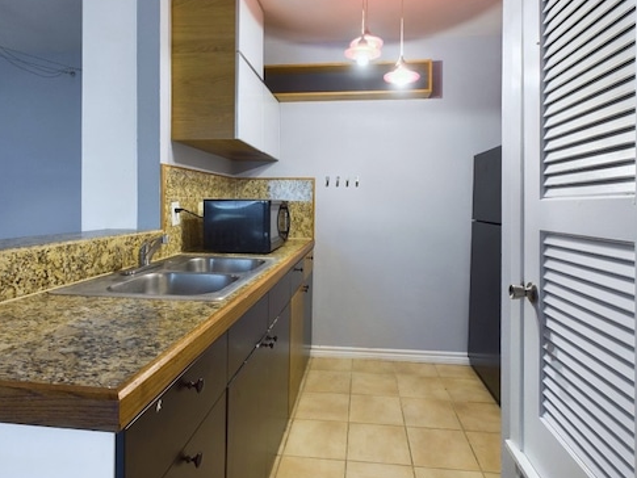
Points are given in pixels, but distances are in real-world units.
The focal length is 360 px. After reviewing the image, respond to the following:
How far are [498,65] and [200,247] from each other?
95.5 inches

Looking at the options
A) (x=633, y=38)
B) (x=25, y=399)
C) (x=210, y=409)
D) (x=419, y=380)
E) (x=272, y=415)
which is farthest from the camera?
(x=419, y=380)

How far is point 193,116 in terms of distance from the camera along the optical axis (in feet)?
5.89

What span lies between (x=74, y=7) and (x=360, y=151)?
2.08 meters

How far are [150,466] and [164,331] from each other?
242mm

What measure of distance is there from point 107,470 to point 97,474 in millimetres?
17

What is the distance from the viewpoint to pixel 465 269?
271 centimetres

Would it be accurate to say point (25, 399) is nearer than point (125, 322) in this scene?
Yes

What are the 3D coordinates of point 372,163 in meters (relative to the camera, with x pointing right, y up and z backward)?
(0.41, 0.58, -2.72)

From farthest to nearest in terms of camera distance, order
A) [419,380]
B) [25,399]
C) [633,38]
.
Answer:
[419,380] → [633,38] → [25,399]

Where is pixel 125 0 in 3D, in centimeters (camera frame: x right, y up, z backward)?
(-93, 115, -168)

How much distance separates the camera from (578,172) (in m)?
0.92

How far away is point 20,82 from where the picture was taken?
2940 millimetres

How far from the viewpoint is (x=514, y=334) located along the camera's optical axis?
128cm

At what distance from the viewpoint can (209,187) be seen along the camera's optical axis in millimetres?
2344

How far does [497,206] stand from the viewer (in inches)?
83.8

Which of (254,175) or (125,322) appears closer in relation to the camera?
(125,322)

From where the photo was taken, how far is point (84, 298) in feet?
3.49

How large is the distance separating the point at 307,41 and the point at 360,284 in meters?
1.87

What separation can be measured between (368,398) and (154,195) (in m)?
1.72

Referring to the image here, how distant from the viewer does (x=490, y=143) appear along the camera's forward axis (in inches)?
102

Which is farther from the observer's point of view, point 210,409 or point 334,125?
point 334,125

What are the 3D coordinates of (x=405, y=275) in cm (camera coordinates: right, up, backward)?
(66, -26, -279)
